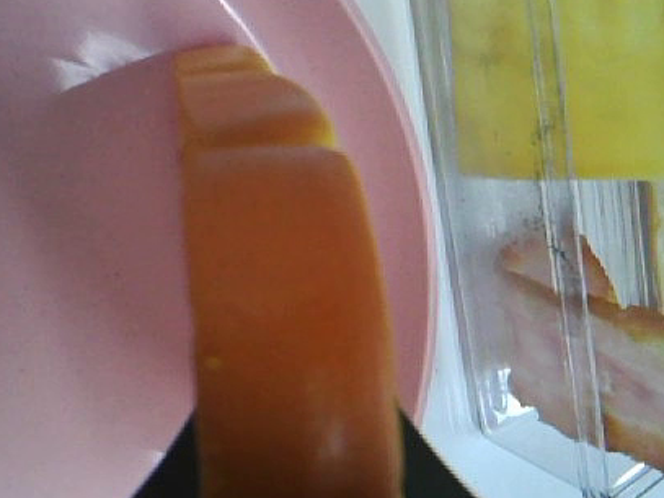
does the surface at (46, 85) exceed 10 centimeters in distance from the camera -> Yes
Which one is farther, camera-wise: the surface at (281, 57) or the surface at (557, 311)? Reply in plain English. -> The more distant is the surface at (557, 311).
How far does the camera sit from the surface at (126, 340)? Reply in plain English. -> The depth is 18 centimeters.
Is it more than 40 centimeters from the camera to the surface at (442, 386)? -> No
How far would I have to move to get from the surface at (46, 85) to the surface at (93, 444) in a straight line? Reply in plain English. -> Straight line: 8 centimeters.
